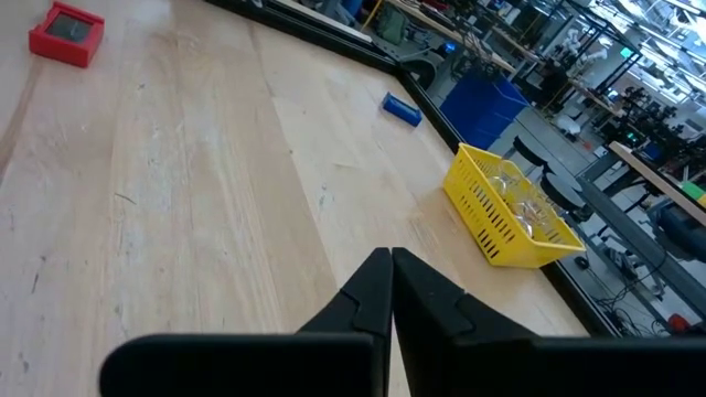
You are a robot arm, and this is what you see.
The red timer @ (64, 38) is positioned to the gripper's left.
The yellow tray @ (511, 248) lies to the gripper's right.
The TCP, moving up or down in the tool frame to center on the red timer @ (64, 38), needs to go three inches up.
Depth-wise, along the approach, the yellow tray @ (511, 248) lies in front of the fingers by nine inches.
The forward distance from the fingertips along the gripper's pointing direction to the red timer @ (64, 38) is eight inches.
